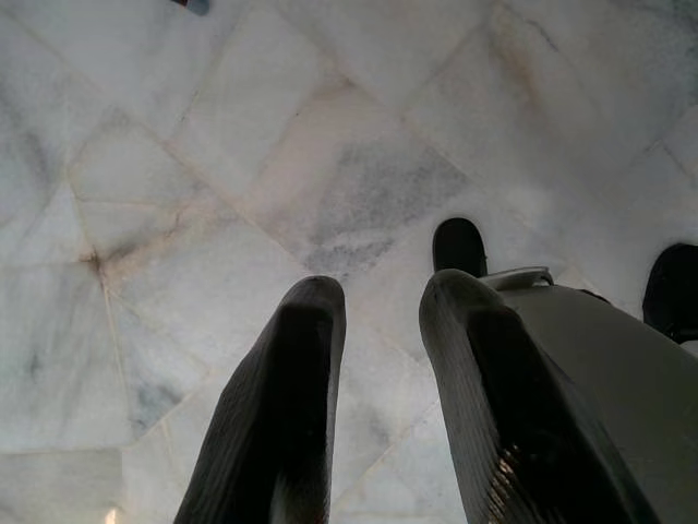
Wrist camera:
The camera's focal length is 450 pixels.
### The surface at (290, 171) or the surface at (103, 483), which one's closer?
surface at (290, 171)

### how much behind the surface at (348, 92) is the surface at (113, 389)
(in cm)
10.9

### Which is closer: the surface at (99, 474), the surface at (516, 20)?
surface at (516, 20)

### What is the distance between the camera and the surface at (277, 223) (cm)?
66.9

